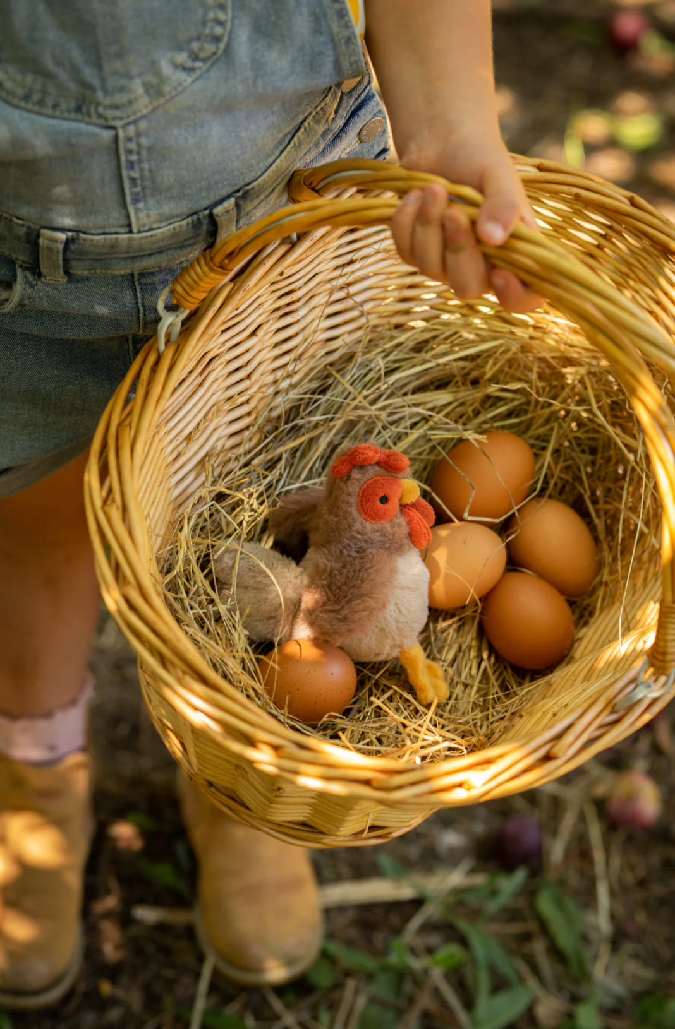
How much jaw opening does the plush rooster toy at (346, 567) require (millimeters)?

106mm

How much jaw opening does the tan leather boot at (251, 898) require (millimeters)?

79mm

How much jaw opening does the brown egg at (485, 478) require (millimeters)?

50mm

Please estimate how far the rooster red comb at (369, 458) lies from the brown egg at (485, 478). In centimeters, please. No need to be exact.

10cm

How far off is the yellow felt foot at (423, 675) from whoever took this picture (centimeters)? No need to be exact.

70cm

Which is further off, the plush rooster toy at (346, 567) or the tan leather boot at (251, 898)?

The tan leather boot

